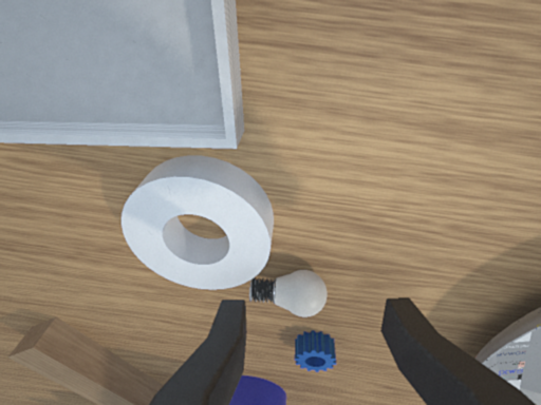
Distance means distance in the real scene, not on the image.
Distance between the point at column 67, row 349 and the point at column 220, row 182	20 cm
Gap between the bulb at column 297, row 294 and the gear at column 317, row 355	4 cm
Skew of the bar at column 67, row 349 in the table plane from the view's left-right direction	58 degrees
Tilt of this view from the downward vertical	36 degrees
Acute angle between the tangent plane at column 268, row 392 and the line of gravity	0 degrees
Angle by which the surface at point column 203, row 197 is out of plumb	90 degrees
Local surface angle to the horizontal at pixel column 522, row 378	0 degrees
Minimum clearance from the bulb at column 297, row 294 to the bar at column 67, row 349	16 cm
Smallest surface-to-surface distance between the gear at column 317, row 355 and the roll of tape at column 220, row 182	8 cm
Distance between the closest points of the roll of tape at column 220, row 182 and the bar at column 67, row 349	13 cm
